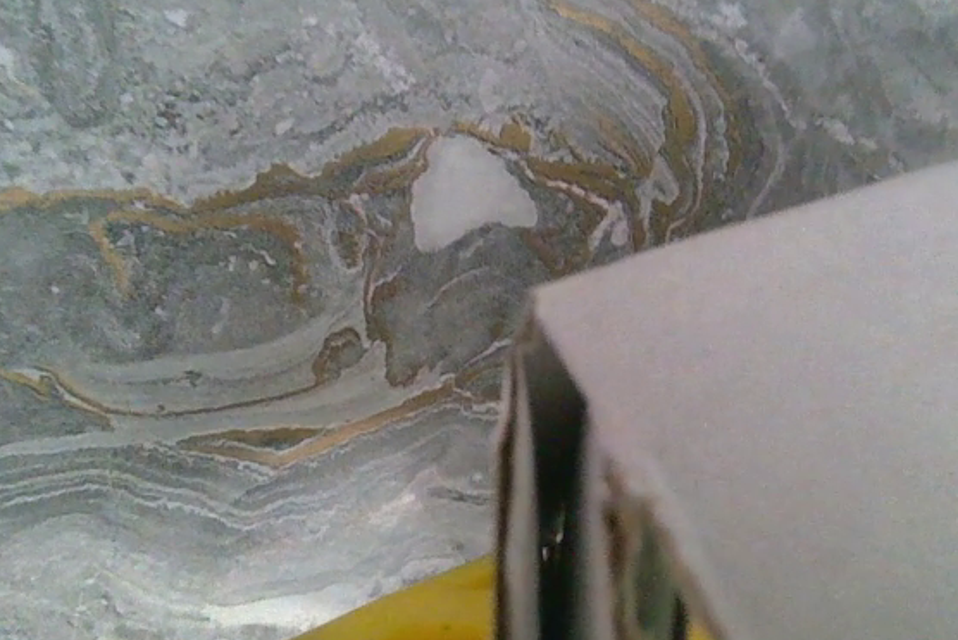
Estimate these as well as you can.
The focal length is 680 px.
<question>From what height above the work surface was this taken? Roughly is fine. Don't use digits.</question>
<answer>eleven centimetres</answer>
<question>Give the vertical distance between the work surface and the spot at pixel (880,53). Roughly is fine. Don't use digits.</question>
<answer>zero centimetres</answer>
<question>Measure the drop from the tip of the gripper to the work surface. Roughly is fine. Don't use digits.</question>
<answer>four centimetres</answer>
